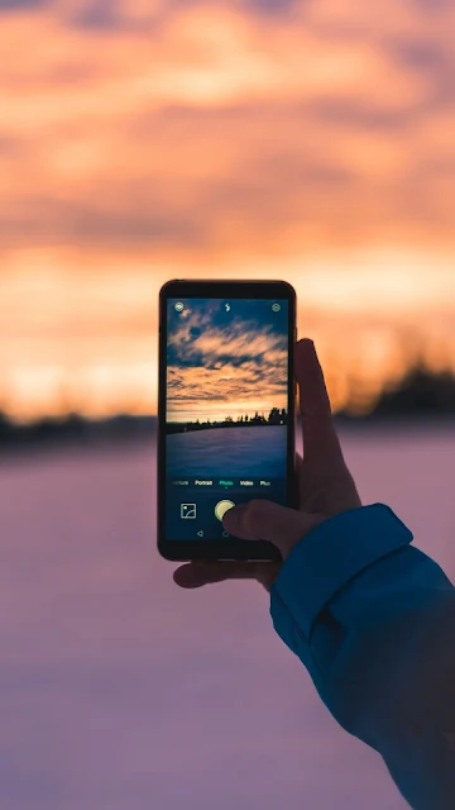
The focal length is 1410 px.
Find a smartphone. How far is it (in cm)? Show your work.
Position in the image: (223, 411)
Edges: (212, 558), (233, 282)
Apparent size = √((233 − 212)² + (558 − 282)²) = 277 px
True size ≈ 15.0 cm
Distance from the camera = focal length × true size ÷ apparent size = 1410 × 15.0 ÷ 277 = 76.4 cm
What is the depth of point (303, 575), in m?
0.564
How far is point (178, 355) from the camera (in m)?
0.760
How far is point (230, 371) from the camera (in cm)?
76.4
